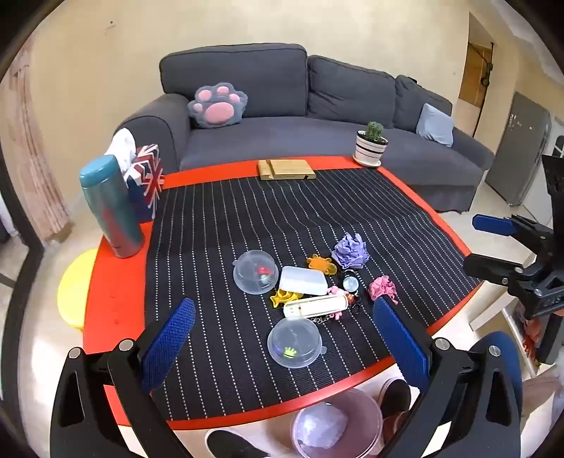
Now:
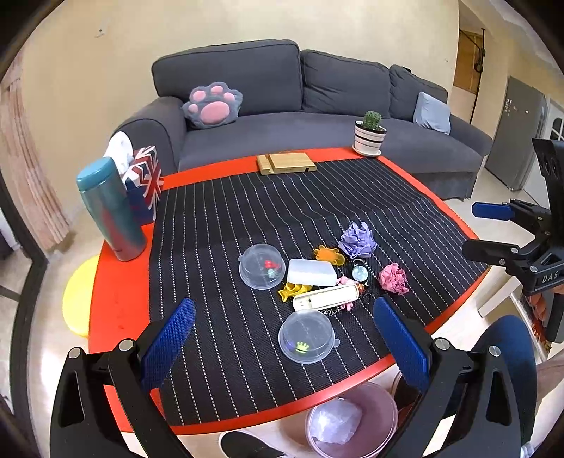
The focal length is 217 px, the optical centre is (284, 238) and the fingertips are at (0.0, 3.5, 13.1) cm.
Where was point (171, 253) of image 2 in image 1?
[168, 253]
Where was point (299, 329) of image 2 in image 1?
[287, 335]
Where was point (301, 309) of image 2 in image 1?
[291, 316]
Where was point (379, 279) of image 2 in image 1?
[369, 290]
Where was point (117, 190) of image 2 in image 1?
[118, 188]
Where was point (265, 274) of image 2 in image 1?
[258, 280]
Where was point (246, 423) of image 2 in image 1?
[233, 422]
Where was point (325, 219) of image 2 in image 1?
[321, 228]
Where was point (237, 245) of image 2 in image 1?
[232, 249]
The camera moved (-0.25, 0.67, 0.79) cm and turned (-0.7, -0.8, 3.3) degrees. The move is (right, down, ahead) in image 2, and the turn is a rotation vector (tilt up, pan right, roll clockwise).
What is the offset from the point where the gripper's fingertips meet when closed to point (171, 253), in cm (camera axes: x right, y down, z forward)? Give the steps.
In image 1: (168, 253)
Lens distortion: too large to triangulate
Depth ≈ 28.9 cm
Right of the camera ≈ -16.6 cm
Down from the camera ≈ 2.2 cm
From the fingertips = (right, down, depth) - fingertips = (-16.6, 2.2, 28.9) - (0.0, 3.5, 13.1) = (-16.6, -1.3, 15.8) cm
Between the fingers? no
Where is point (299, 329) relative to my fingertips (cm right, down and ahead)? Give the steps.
In image 1: (287, 335)
Lens distortion: small
With the camera's turn undone = (287, 335) rotated by (0.7, 0.8, -3.3) degrees = (295, 331)
Parallax in x = 295 - 299 = -4 px, too small to triangulate
Depth ≈ 20.5 cm
Right of the camera ≈ 1.5 cm
Down from the camera ≈ 9.2 cm
From the fingertips = (right, down, depth) - fingertips = (1.5, 9.2, 20.5) - (0.0, 3.5, 13.1) = (1.5, 5.7, 7.4) cm
Between the fingers? no
